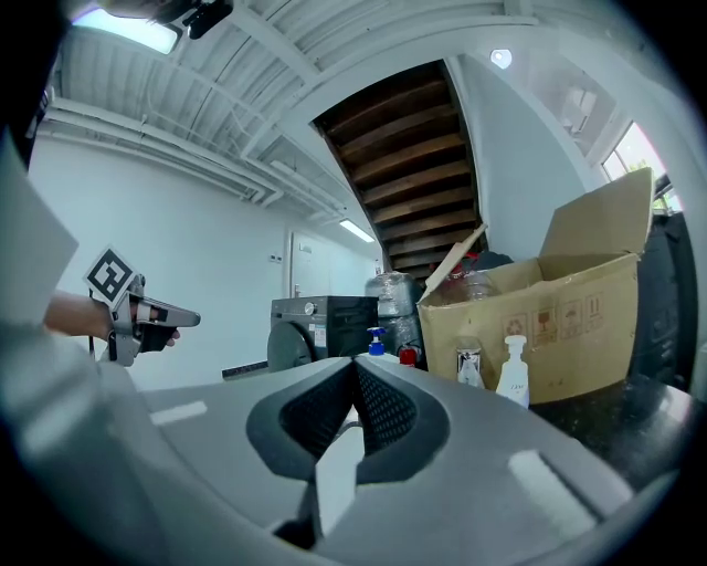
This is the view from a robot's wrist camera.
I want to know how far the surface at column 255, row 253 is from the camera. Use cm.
Around 201 centimeters
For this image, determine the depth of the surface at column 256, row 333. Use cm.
Around 187 centimeters
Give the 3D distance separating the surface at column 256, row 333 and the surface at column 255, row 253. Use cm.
Around 103 centimeters
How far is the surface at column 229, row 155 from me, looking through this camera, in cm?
Around 143 centimeters
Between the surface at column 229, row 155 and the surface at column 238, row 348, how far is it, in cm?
Around 230 centimeters
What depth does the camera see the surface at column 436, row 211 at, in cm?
Around 173 centimeters
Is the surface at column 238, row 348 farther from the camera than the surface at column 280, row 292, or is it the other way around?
The surface at column 280, row 292
